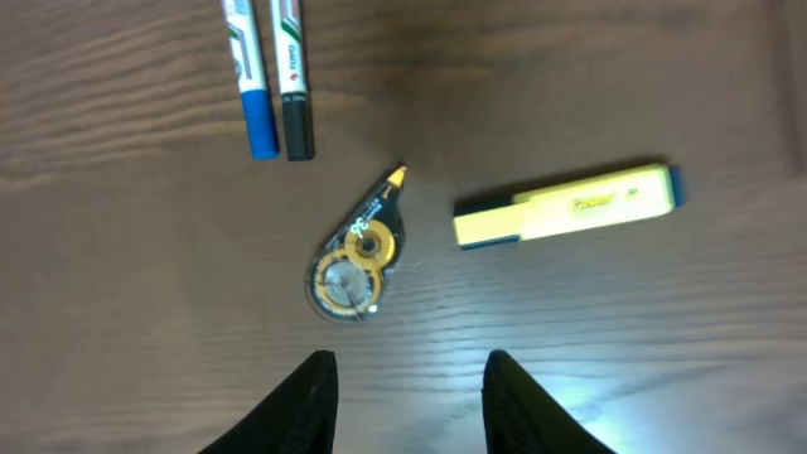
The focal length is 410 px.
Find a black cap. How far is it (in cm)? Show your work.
Position in the image: (295, 100)
Edges: (294, 92), (301, 160)
Apparent size = sqrt((301 - 294)^2 + (160 - 92)^2) = 68 px
Real size ≈ 3.8 cm
Distance = focal length * real size / apparent size = 410 * 3.8 / 68 = 22.9 cm
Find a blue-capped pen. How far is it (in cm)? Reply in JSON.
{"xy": [259, 101], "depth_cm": 23.6}
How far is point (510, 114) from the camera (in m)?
0.226
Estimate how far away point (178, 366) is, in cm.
27.6
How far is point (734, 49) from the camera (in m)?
0.206
